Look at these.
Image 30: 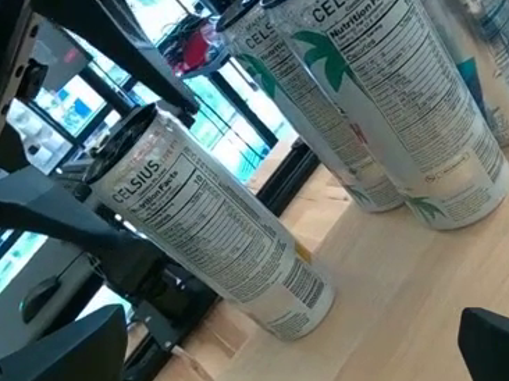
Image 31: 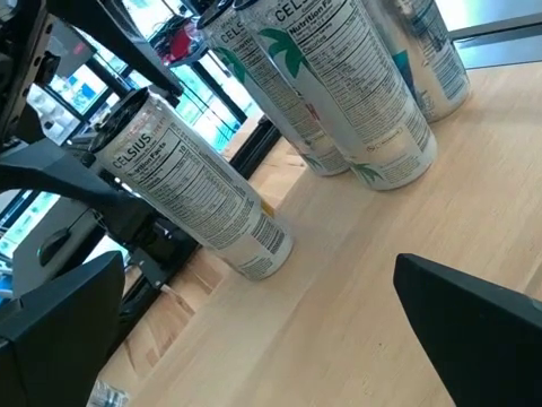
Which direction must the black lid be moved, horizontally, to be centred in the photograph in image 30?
right
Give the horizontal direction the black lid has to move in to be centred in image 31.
right
